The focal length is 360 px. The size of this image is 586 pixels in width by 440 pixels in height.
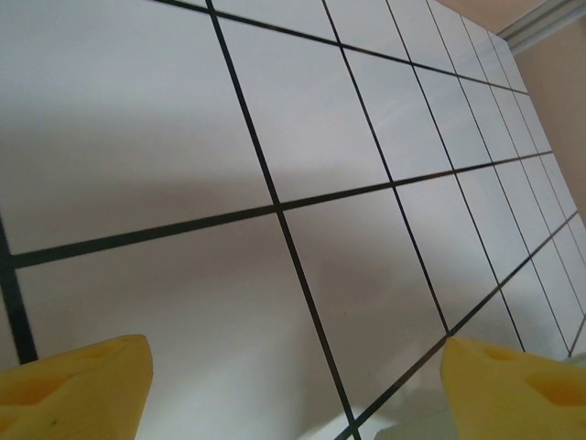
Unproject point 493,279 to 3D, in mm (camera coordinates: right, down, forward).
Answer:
(161, 46, 288)

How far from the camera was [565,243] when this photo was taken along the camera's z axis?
45.7 cm

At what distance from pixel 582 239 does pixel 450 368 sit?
58.3cm

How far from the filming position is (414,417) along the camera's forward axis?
0.593 ft

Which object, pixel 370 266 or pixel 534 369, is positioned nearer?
pixel 534 369

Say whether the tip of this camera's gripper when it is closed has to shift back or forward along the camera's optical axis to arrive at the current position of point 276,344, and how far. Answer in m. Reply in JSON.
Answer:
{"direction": "forward", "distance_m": 0.049}

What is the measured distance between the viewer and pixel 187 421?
11.3 centimetres

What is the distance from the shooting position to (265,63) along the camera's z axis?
187 millimetres

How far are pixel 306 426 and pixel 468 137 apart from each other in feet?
1.01

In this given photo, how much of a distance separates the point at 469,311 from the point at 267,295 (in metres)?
0.17

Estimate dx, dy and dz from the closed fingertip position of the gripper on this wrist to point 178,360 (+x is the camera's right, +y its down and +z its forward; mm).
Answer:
(-38, 11, 23)

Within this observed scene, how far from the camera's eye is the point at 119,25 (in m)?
0.14

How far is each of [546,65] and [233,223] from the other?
0.70 m

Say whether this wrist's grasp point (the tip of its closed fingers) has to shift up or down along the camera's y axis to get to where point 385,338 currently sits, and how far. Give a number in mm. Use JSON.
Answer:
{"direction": "down", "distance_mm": 25}

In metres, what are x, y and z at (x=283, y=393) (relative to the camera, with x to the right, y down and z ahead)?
(-0.003, 0.065, 0.138)

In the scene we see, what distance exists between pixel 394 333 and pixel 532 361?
118mm

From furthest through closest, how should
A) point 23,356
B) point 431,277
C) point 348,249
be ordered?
point 431,277 → point 348,249 → point 23,356

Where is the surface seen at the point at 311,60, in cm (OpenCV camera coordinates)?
(1.2, -9.6, 21.5)

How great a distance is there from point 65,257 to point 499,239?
331 mm

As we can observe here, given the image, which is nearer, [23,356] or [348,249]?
[23,356]

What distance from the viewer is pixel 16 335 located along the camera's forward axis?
9.3 cm

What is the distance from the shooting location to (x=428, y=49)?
346mm

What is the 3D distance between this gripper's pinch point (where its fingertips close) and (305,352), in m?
0.06

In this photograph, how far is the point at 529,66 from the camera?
62.6cm

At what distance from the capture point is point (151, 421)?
107mm

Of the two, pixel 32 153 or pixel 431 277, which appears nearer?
pixel 32 153

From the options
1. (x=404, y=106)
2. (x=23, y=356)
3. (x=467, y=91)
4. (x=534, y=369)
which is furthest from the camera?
(x=467, y=91)
